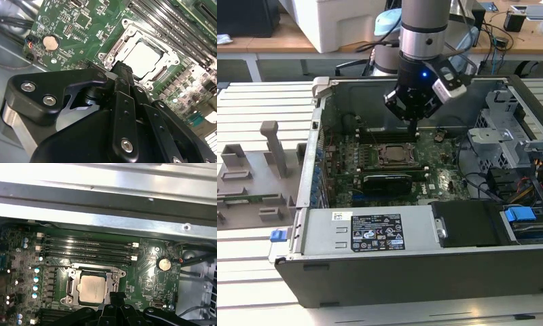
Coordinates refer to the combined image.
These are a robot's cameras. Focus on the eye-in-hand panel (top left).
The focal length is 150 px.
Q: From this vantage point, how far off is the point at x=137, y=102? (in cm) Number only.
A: 11.3
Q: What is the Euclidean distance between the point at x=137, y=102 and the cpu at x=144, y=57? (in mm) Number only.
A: 112
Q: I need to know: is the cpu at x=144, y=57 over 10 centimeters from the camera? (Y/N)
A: Y.
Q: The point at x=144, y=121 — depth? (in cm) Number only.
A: 9.4
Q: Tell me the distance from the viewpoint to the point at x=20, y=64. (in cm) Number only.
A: 20.4
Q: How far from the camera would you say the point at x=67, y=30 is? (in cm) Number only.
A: 20.1
